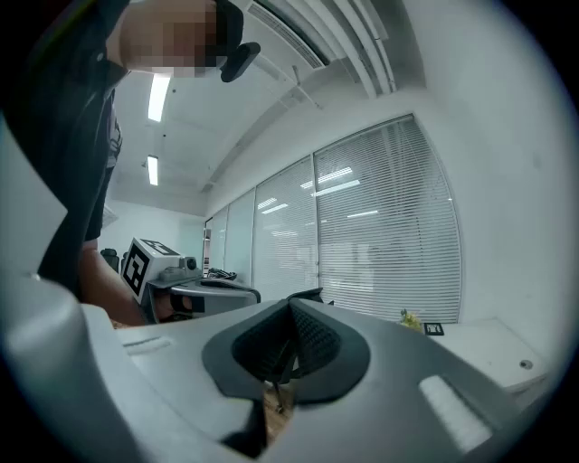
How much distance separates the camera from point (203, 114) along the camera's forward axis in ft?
5.76

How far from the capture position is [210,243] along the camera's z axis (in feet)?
12.49

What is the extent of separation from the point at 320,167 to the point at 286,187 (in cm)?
52.9

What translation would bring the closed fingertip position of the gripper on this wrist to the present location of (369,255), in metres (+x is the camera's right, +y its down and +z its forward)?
(0.636, 0.145, 0.886)

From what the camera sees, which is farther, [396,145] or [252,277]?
[252,277]

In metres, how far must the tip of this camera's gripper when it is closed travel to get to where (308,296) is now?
0.77

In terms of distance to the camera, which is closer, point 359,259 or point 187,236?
point 359,259

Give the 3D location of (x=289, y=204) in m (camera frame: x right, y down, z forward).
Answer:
(-0.016, -0.320, 1.675)

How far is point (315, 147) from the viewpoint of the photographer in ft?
4.83

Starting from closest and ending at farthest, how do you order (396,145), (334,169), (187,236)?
(396,145) < (334,169) < (187,236)

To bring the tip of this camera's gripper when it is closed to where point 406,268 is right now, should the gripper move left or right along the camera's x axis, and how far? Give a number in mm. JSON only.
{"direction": "right", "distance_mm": 841}

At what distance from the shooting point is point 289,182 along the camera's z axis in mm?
1720

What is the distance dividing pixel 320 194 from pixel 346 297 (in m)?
1.01

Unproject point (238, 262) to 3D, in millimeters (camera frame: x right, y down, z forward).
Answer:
(-951, 589, 2388)

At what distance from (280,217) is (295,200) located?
0.31 metres

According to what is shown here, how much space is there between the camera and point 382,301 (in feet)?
2.83

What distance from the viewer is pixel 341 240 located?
46.06 inches

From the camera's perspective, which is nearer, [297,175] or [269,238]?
[297,175]

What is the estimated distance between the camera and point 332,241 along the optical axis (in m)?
1.23

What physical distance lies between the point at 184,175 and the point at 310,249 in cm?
448.3

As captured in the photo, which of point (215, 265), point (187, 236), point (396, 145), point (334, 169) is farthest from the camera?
point (187, 236)

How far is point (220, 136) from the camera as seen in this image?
2341 mm

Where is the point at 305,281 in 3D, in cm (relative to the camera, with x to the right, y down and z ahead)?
(15.4, 52.4, 135.0)

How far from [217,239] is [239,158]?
84.15 inches

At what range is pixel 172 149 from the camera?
2.37 m

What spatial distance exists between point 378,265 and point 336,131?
142.6cm

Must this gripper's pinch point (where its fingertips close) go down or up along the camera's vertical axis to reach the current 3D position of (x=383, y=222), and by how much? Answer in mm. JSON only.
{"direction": "up", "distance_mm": 113}
